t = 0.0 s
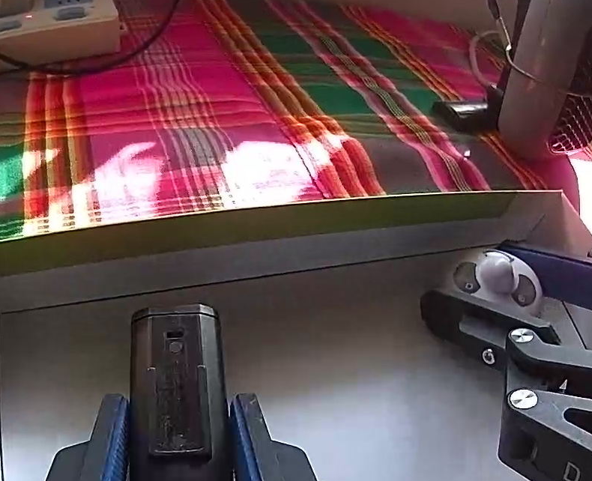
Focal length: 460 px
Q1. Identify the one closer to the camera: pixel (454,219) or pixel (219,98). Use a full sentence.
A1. Pixel (454,219) and pixel (219,98) differ in depth, and the closer of them is pixel (454,219).

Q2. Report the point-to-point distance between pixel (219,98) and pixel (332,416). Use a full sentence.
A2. The actual distance between pixel (219,98) and pixel (332,416) is close to 17.4 cm.

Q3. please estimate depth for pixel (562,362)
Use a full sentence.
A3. The range from the camera to pixel (562,362) is 10.4 cm.

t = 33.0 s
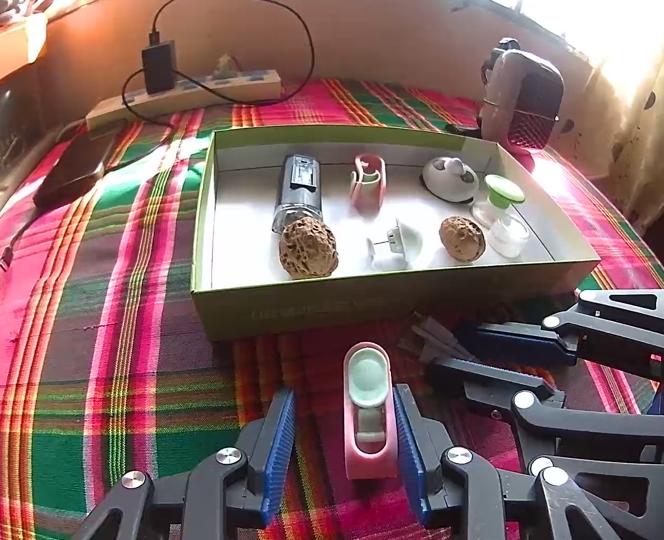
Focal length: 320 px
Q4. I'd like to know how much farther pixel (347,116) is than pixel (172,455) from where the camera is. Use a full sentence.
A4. The extra depth of pixel (347,116) over pixel (172,455) is 23.5 cm.

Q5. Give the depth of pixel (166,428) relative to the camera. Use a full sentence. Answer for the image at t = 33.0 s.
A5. The distance between the lens and pixel (166,428) is 10.8 cm.

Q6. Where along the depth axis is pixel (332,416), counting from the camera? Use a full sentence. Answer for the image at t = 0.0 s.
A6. The distance from the camera to pixel (332,416) is 13.5 cm.

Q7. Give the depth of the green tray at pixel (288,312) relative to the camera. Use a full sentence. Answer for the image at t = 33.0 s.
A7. The depth at the green tray at pixel (288,312) is 13.2 cm.

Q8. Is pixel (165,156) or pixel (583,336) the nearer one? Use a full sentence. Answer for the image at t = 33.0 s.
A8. Between pixel (583,336) and pixel (165,156), the nearer to the camera turns out to be pixel (583,336).

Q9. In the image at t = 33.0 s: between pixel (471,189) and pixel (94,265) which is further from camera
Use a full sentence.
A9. Comparing how far pixel (471,189) and pixel (94,265) are from the camera, the farther is pixel (471,189).

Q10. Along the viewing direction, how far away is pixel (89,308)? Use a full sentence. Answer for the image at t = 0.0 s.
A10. The camera is separated from pixel (89,308) by 13.6 cm.

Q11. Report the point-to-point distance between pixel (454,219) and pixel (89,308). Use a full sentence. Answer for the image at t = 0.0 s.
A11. The 3D distance between pixel (454,219) and pixel (89,308) comes to 13.9 cm.

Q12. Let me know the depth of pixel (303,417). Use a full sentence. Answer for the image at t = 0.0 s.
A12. The picture puts pixel (303,417) at a depth of 13.2 cm.

